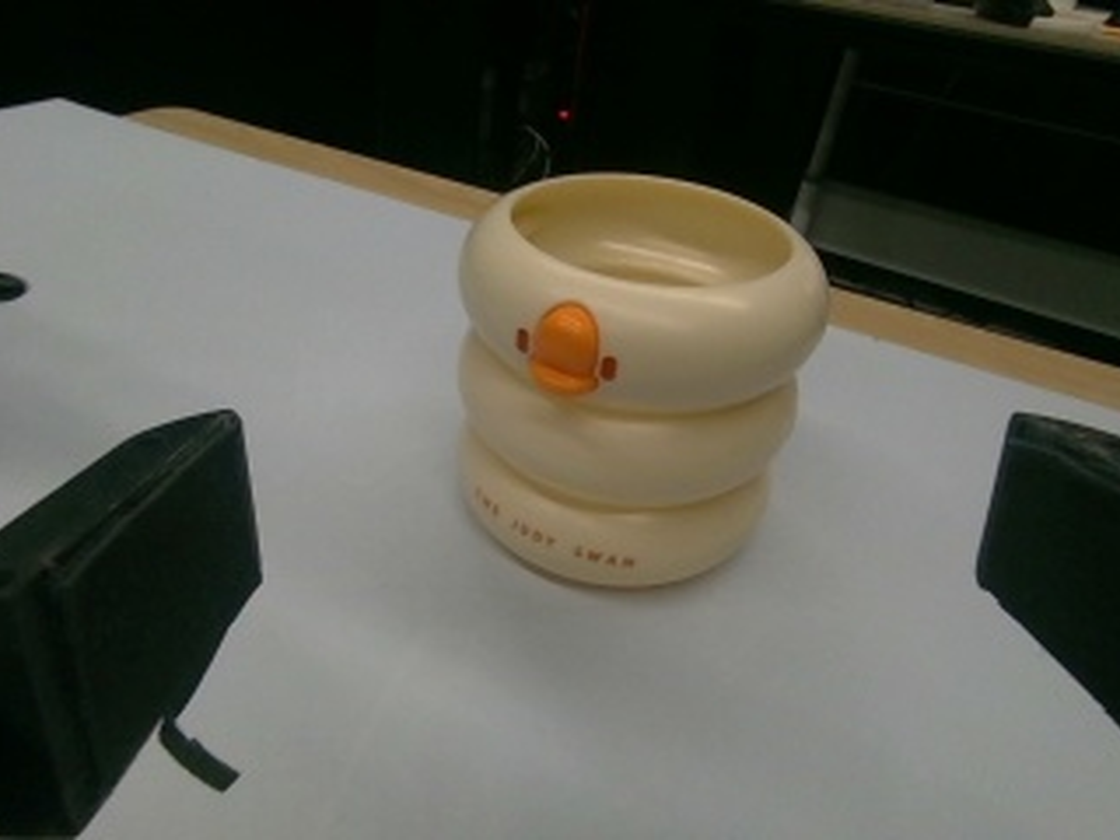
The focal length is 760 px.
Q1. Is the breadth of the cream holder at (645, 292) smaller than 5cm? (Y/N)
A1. N

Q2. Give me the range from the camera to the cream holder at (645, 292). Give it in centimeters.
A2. 17.6cm

